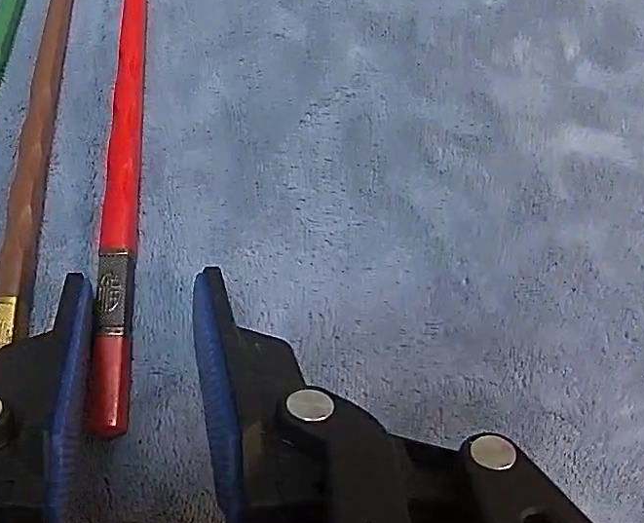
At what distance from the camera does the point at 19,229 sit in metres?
0.126

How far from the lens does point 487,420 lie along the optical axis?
0.404 feet

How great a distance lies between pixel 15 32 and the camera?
15.3 centimetres

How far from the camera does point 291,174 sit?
142 millimetres

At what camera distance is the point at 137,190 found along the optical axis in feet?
0.444

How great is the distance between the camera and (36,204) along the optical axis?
0.130m

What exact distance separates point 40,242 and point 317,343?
0.067 meters

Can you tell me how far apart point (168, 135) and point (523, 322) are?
3.81 inches

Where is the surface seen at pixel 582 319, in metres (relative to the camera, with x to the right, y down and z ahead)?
(0.062, 0.016, 0.134)

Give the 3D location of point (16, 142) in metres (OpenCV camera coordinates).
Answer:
(-0.078, -0.029, 0.138)

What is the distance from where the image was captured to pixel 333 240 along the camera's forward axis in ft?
0.448

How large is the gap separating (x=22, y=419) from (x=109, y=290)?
0.053 m

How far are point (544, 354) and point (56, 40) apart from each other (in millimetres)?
152

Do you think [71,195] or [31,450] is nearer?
[31,450]

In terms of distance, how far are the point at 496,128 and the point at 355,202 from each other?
45 mm

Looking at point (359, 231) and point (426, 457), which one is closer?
point (426, 457)

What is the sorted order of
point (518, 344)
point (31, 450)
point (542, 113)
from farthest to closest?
point (542, 113) > point (518, 344) > point (31, 450)

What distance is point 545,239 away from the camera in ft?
0.461

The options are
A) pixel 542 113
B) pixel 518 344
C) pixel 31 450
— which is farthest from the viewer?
pixel 542 113

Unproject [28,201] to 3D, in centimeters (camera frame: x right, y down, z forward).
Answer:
(-6.8, -1.3, 12.9)

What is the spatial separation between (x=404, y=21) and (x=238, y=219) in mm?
79

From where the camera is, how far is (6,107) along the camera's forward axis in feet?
0.467
